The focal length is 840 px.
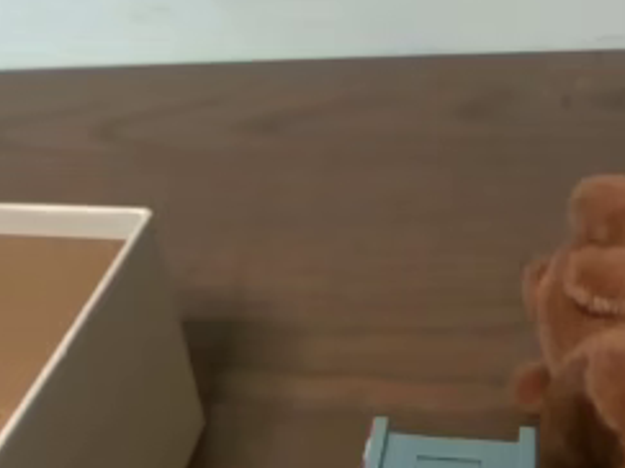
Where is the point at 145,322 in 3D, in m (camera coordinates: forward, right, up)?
(0.271, -0.053, -0.028)

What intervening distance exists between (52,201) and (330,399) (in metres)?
0.232

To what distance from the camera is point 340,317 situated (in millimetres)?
377

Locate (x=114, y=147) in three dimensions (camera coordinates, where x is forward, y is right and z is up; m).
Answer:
(0.533, -0.124, 0.055)

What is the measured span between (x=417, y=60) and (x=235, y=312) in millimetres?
288

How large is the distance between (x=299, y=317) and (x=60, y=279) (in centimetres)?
12.2

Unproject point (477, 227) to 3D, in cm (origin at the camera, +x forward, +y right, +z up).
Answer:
(42.1, 8.4, 0.3)

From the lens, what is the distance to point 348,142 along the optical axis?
506mm

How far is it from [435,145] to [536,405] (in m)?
0.216

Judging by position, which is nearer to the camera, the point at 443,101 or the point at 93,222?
the point at 93,222

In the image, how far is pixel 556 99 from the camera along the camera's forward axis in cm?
52.5

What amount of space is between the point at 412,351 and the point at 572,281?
10.1 cm

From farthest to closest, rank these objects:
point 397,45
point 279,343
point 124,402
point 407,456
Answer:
point 397,45 > point 279,343 > point 124,402 > point 407,456

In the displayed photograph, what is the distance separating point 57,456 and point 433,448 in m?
0.100

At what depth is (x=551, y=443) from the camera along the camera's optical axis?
30.0 centimetres

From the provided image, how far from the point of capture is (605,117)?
0.500 m

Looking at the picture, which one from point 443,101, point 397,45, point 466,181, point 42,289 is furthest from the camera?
point 397,45

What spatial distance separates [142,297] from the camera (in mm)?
267

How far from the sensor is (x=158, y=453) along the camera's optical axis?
286 millimetres

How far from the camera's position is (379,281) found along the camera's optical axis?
0.395 meters

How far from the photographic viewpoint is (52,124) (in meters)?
0.567

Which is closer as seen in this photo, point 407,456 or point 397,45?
point 407,456

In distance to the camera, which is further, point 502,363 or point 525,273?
point 525,273
